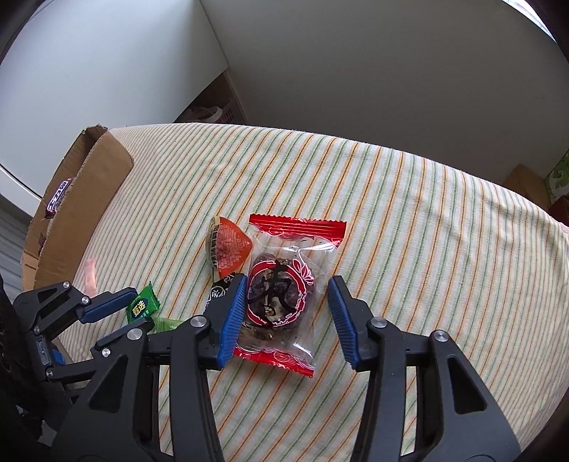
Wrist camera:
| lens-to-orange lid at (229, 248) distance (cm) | 12 |
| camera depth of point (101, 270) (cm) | 16 |
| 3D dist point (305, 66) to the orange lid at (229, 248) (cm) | 56 |
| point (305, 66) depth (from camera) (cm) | 47 |
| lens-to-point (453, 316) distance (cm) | 9 |
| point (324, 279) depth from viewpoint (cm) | 12 |
